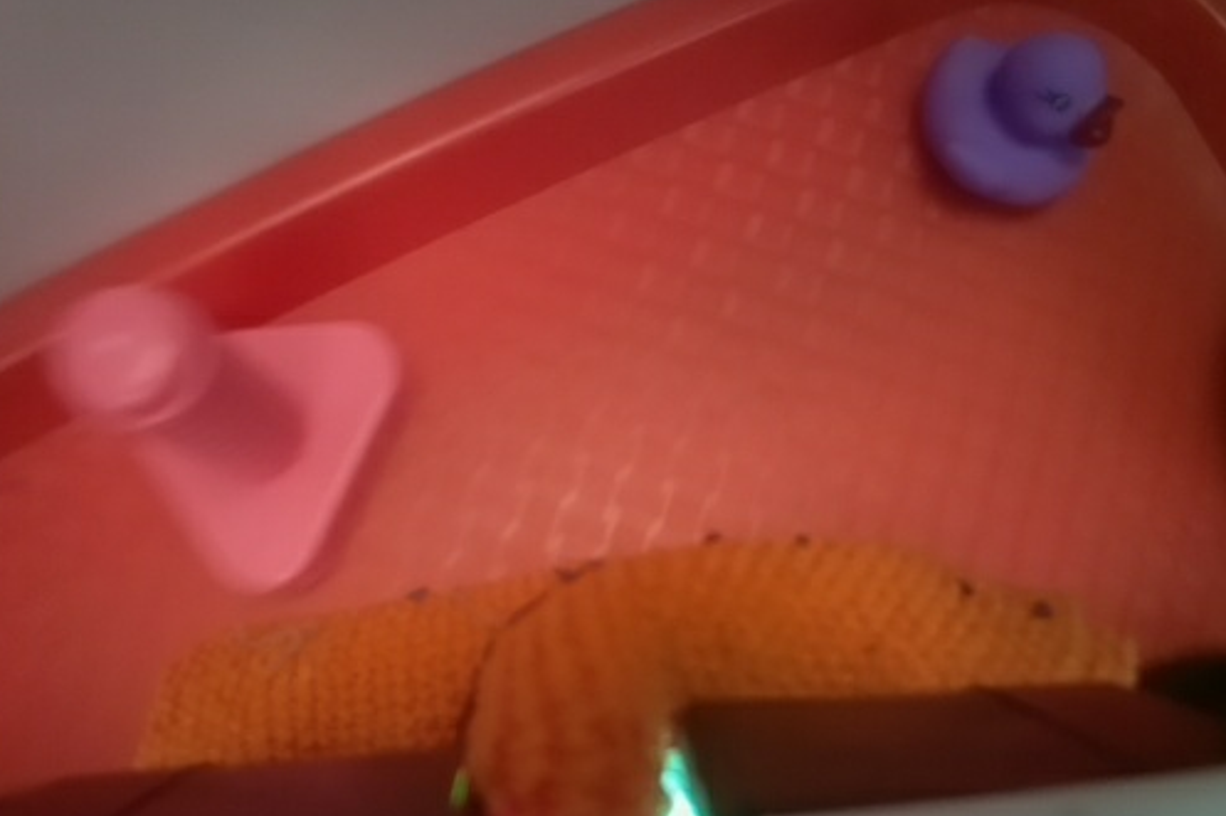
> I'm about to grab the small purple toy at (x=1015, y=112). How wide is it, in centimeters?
3.2 centimeters
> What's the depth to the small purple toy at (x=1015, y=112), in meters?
0.137 meters
